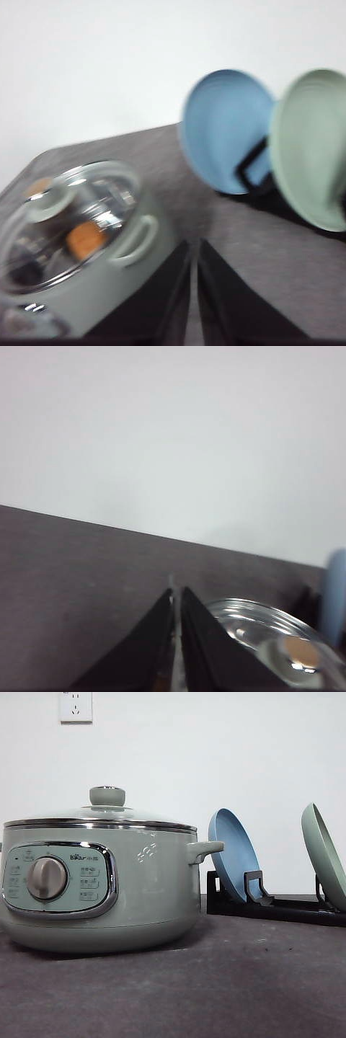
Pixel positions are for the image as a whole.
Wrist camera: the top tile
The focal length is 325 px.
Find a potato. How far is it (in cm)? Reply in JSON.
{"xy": [86, 240], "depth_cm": 46.1}
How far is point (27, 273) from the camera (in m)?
0.468
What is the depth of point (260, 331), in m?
0.069
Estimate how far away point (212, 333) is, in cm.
8.7
